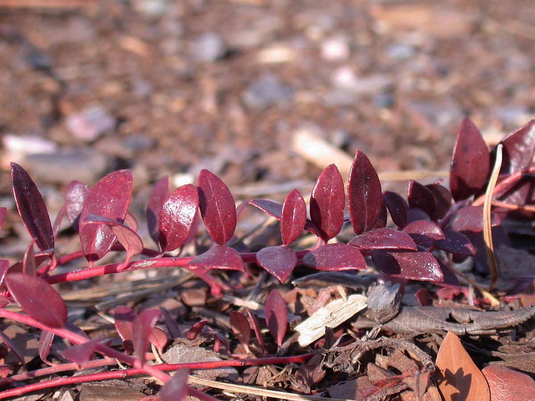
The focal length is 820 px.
So how far away from us is the dry grass blade at (x=487, y=217) in this picture? -> 131mm
So how far away from us is the pale wood shard in this picture? -> 135mm
So how far away from us is the red leaf at (x=107, y=207) in this picture? -> 122mm
So how far away from us is the surface at (x=184, y=220) in this picture? -> 121mm
So how far away from us is the surface at (x=307, y=330) in this picture? -> 136mm
So how far away from us is the surface at (x=166, y=225) in this picture? -> 122mm
Depth to the surface at (x=478, y=154), please. -> 137mm
